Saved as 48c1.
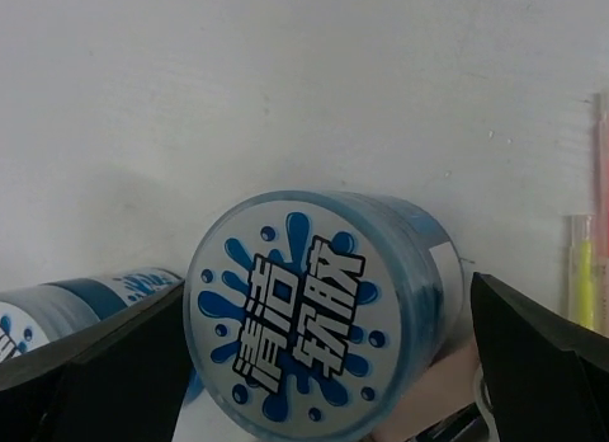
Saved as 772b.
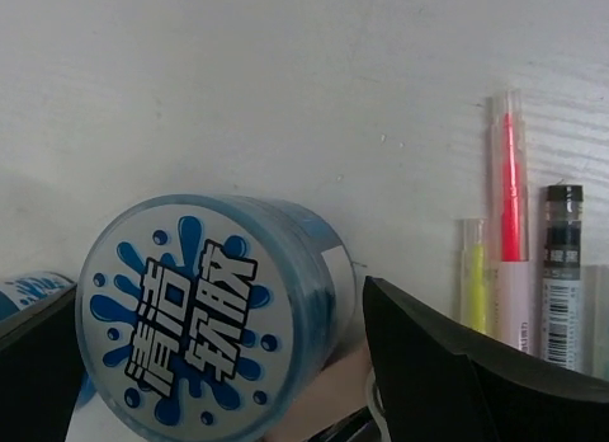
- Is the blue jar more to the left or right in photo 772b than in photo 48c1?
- Left
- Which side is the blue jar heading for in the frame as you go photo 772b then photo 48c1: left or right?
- Right
